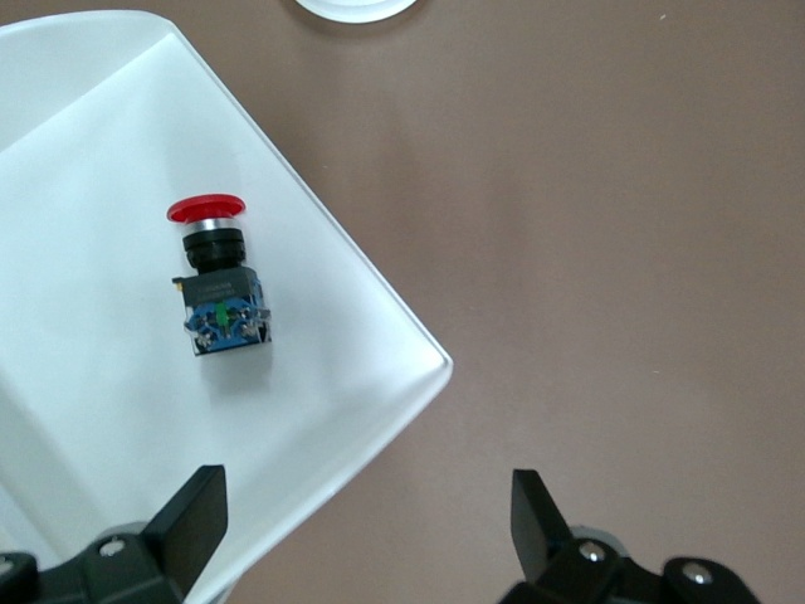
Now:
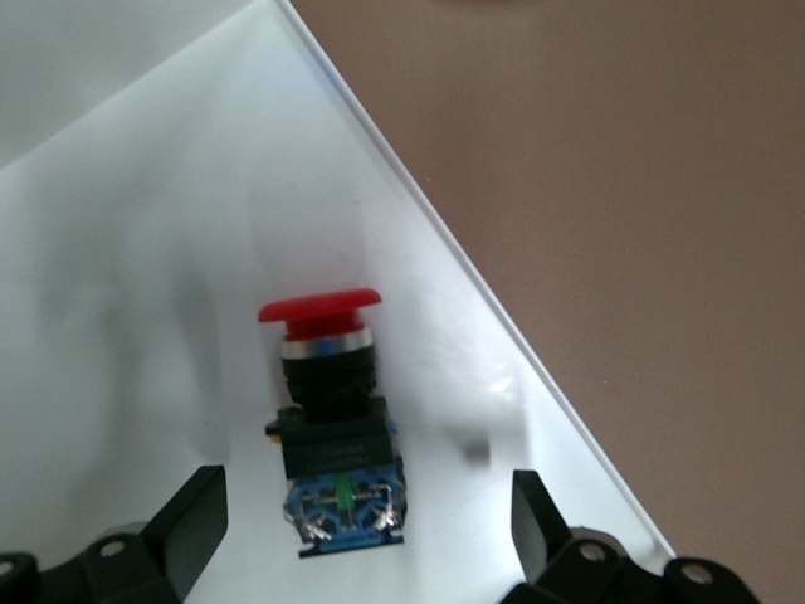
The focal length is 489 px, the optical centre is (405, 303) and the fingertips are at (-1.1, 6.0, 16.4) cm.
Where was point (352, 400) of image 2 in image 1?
[226, 259]
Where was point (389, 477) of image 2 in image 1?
[249, 302]
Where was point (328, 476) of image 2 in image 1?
[211, 304]
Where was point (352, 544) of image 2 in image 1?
[227, 345]
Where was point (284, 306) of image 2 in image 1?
[180, 205]
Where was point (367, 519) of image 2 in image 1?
[237, 330]
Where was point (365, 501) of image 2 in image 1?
[235, 319]
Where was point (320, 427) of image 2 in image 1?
[204, 274]
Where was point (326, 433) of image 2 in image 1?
[207, 277]
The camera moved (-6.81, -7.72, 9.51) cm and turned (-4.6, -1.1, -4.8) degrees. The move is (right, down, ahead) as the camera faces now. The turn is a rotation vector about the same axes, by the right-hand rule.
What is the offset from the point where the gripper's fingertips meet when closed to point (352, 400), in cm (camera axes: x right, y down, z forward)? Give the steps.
Match in image 1: (226, 259)
Lens distortion: small
Without the rotation = (226, 259) rotated by (4.6, 1.1, 4.8) degrees = (241, 205)
Shift in y = 205 − 400 = -195 px
Pixels from centre = 205 − 303 = -98 px
Depth = (focal length × move down − pixels from centre × move ahead) ÷ shift = (489 × (-7.72) − (-98) × 9.51) ÷ (-195) = (-3775.08 − (-931.98)) ÷ (-195) = -2843.1 ÷ (-195) = 14.6 cm
Right of the camera = (x − centre x) × depth ÷ focal length = (352 − 405) × 14.6 ÷ 489 = -1.6 cm
Down from the camera = (y − centre y) × depth ÷ focal length = (400 − 303) × 14.6 ÷ 489 = 2.9 cm
From the fingertips = (right, down, depth) − fingertips = (-1.6, 2.9, 14.6) − (-1.1, 6.0, 16.4) = (-0.5, -3.1, -1.8) cm
Between the fingers? no
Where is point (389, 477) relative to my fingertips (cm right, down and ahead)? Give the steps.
Match in image 1: (249, 302)
Lens distortion: small
Without the rotation = (249, 302) rotated by (4.6, 1.1, 4.8) degrees = (261, 250)
Shift in y = 250 − 477 = -227 px
Pixels from centre = 250 − 303 = -53 px
Depth = (focal length × move down − pixels from centre × move ahead) ÷ shift = (489 × (-7.72) − (-53) × 9.51) ÷ (-227) = (-3775.08 − (-504.03)) ÷ (-227) = -3271.05 ÷ (-227) = 14.4 cm
Right of the camera = (x − centre x) × depth ÷ focal length = (389 − 405) × 14.4 ÷ 489 = -0.5 cm
Down from the camera = (y − centre y) × depth ÷ focal length = (477 − 303) × 14.4 ÷ 489 = 5.1 cm
From the fingertips = (right, down, depth) − fingertips = (-0.5, 5.1, 14.4) − (-1.1, 6.0, 16.4) = (0.6, -0.9, -2.0) cm
Between the fingers? maybe
